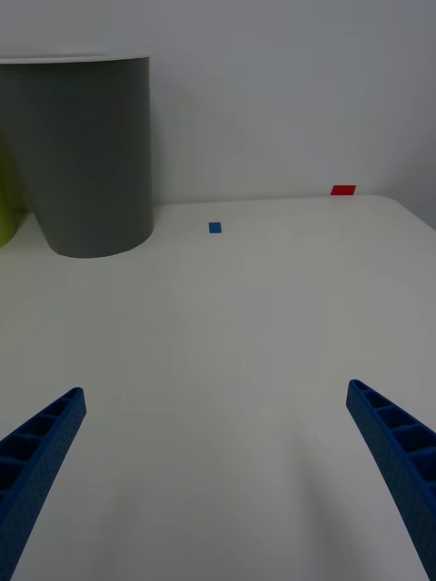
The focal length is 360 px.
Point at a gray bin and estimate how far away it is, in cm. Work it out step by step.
Pixel: (82, 153)
Opposite edges: (73, 57), (78, 257)
Size in pixels = sqrt((78 - 73)^2 + (257 - 57)^2) = 200 px
Real size: about 24.0 cm
Depth = focal length * real size / size in pixels = 360 * 24.0 / 200 = 43.2 cm
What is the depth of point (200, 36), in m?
0.492
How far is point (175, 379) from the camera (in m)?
0.317
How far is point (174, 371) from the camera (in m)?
0.326
